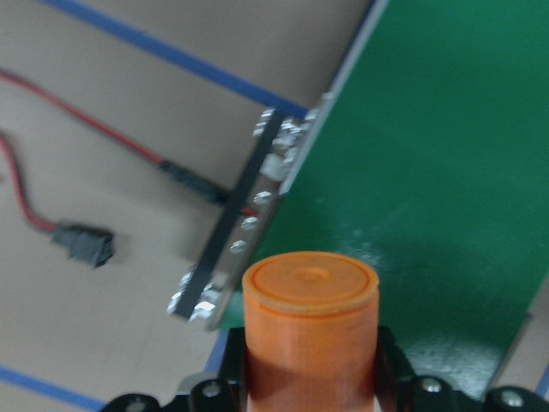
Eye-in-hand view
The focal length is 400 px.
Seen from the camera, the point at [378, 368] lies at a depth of 140 mm.
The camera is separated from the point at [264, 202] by 271 mm.
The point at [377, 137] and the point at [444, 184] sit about 44 mm from each other.
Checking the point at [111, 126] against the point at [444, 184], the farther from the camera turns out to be the point at [111, 126].
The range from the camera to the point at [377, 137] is 212 mm.
